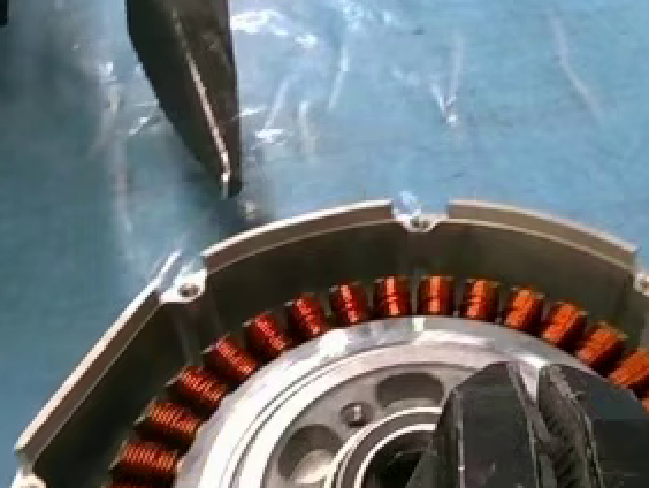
Q1. Assess if the spot at pixel (551,328) is at a larger distance from the camera than the spot at pixel (10,97). Yes or no?
A1. No.

Q2. What is the depth value of the spot at pixel (164,371)? Measure in inches.
A2. 5.0 in.

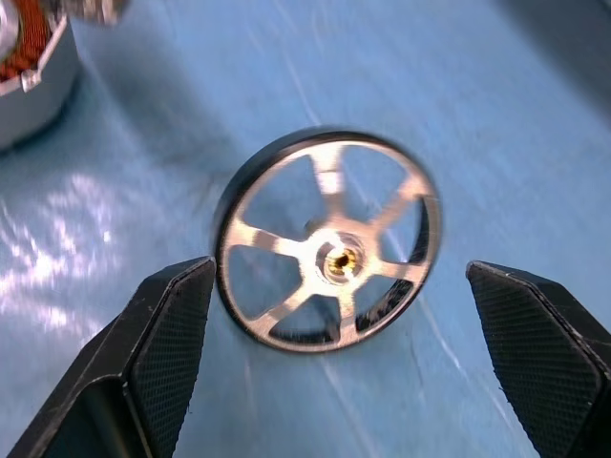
Q3. Assess if the spot at pixel (177,131) is at a larger distance from the camera than the spot at pixel (161,248). Yes or no?
A3. Yes.

Q4. What is the depth value of the spot at pixel (451,104)? Measure in inches.
A4. 10.4 in.

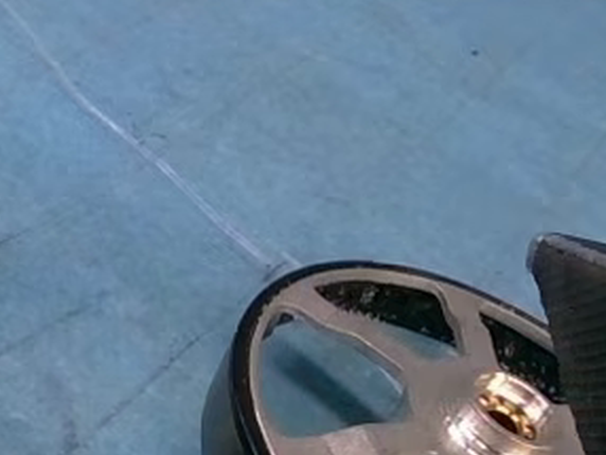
Q5. Assess if the spot at pixel (422,64) is at a larger distance from the camera than the spot at pixel (604,284). Yes or no?
A5. Yes.

Q6. What is the depth value of the spot at pixel (79,128)? Measure in inches.
A6. 7.7 in.

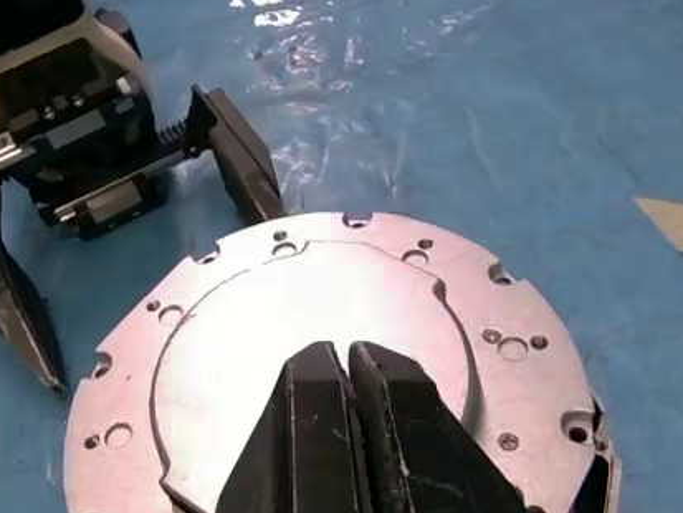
Q7. Assess if the spot at pixel (665,19) is at a larger distance from the camera than the spot at pixel (343,493). Yes or no?
A7. Yes.

Q8. What is the depth value of the spot at pixel (270,278)? Measure in inches.
A8. 5.0 in.

